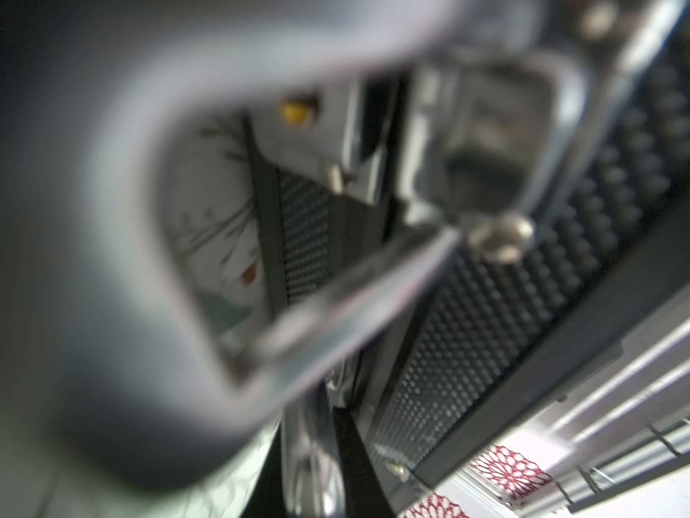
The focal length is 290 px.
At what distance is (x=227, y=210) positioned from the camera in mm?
58

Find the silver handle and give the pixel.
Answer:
(360, 298)

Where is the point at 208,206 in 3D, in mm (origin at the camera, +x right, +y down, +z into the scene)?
(-26, -9, 54)

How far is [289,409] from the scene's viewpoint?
6.9 centimetres

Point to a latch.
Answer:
(488,148)

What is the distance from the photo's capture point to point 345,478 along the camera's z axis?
64mm

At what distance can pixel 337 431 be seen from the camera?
78 mm

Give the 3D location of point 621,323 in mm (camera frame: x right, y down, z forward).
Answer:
(52, 11, 59)

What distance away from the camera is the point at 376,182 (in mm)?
53

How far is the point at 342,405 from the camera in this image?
0.11 m

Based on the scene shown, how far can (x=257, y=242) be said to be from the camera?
7.1cm

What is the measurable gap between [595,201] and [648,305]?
19 mm

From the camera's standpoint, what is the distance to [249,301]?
7.8cm
